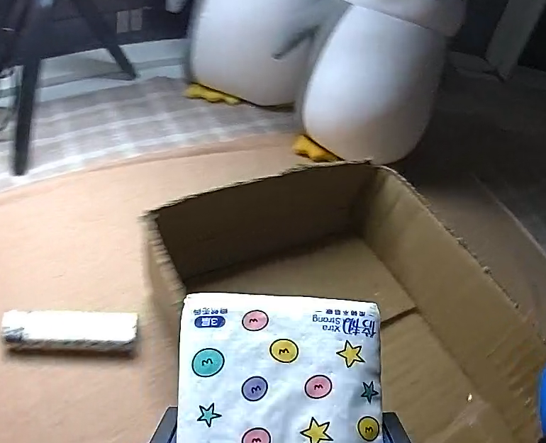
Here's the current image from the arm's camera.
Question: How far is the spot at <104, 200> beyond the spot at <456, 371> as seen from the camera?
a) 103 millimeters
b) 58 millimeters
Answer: b) 58 millimeters

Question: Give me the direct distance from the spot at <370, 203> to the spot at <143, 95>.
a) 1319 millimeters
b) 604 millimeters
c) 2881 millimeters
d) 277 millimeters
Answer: d) 277 millimeters

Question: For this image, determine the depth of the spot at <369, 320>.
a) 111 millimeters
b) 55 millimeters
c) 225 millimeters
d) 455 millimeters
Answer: a) 111 millimeters

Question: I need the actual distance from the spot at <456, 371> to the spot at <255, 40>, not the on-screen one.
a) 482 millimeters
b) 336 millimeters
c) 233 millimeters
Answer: b) 336 millimeters

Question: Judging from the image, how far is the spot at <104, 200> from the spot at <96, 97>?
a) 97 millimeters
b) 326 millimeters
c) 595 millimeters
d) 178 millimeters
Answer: d) 178 millimeters

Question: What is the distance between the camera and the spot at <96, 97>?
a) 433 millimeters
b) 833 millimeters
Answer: a) 433 millimeters

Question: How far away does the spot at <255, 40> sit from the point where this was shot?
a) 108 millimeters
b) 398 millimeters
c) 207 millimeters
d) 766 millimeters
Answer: b) 398 millimeters

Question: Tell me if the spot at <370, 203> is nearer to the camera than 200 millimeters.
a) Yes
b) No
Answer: b) No

